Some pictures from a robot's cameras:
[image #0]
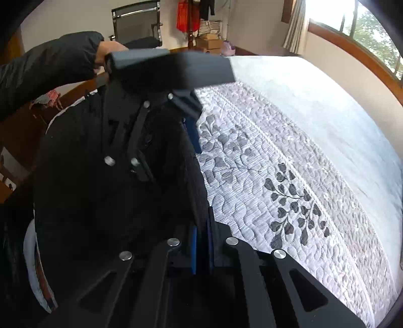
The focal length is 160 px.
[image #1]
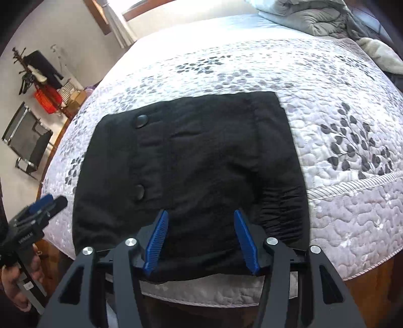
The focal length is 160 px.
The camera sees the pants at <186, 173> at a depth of 13.8 cm.
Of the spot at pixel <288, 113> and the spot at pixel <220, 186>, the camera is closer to the spot at pixel <220, 186>.
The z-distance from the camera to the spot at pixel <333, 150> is 17.7 cm.
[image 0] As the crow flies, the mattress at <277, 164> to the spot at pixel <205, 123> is 17.6 cm.
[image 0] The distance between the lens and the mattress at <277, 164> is 29.0 cm.
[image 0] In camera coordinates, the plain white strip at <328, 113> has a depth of 43.8 cm.
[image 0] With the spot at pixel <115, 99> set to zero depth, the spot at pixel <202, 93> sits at 29.0 cm.
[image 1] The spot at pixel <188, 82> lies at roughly 35.4 cm from the camera.
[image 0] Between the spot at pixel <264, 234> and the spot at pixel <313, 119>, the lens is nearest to the spot at pixel <264, 234>.
